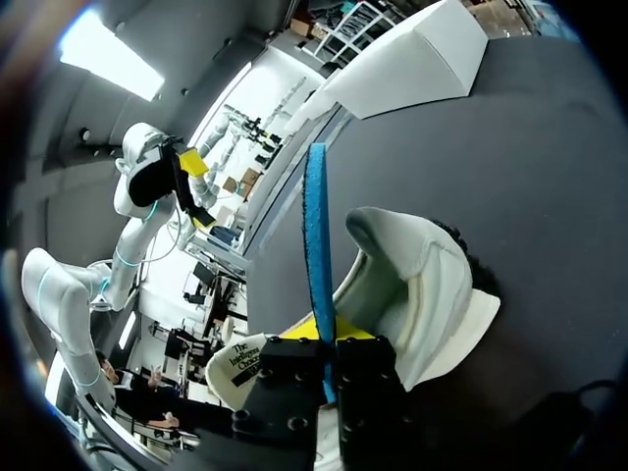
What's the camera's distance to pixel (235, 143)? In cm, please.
about 186.6 cm

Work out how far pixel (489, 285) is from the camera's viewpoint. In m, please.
about 0.127 m

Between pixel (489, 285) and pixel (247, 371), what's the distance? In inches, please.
about 7.2 in

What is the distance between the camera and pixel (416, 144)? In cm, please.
about 27.9 cm

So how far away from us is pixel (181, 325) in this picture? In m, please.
about 4.466 m

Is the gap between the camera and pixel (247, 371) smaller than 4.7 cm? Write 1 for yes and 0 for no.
0

